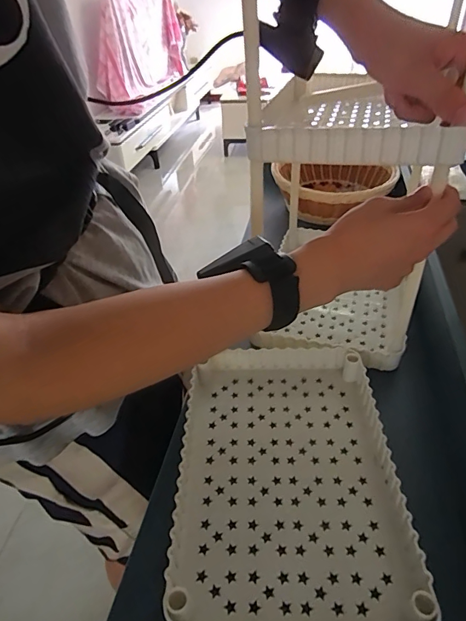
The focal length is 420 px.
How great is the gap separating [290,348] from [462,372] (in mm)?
185

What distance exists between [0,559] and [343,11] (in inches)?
57.41

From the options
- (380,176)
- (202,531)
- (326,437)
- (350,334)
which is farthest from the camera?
(380,176)

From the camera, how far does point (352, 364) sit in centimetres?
48.7

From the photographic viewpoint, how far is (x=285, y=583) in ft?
1.092

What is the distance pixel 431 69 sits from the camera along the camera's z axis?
33.6 cm

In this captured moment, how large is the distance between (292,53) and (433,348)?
34.6 centimetres

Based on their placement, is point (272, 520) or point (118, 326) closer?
point (118, 326)

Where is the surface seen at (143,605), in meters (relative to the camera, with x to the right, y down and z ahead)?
(-0.071, 0.237, 0.327)

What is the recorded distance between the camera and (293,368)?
52.1cm

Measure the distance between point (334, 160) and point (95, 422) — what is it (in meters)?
0.307

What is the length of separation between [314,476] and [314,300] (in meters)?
0.182

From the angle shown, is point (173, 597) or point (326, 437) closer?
point (173, 597)

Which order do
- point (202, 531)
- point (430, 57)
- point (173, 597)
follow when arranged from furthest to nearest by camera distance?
point (202, 531) → point (430, 57) → point (173, 597)

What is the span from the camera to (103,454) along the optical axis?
1.245 ft

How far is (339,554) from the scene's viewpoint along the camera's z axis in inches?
13.73

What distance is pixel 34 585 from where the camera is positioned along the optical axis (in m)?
1.115

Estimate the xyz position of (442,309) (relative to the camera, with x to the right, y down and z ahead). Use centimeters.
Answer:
(23.7, -0.1, 47.2)

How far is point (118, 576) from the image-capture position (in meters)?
0.733

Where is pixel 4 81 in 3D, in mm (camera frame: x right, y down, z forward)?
(-128, -128, 235)

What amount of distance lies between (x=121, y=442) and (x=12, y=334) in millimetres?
197

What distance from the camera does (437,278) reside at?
0.517 m
